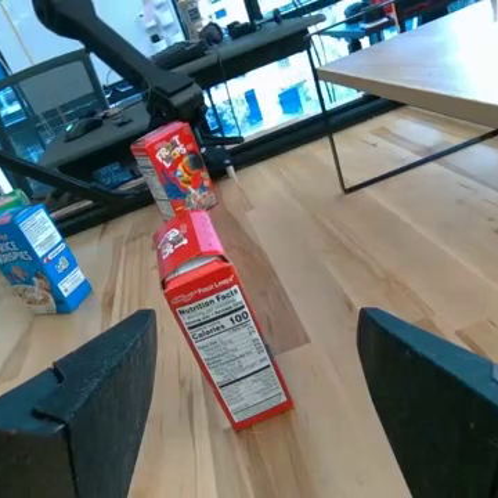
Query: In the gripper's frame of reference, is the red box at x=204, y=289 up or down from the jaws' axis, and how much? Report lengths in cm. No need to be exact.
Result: Down: 5 centimetres.
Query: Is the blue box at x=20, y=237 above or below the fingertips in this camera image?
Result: Above.
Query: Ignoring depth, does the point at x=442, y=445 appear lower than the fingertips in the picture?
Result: Yes.
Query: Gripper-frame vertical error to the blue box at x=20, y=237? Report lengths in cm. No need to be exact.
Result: Down: 10 centimetres.
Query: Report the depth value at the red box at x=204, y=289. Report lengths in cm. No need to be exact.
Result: ~24 centimetres.
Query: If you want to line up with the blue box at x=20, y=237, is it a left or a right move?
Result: Left.
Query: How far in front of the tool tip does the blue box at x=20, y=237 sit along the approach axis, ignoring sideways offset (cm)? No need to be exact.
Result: ~35 centimetres.
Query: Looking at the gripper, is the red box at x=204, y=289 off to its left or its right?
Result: Left.
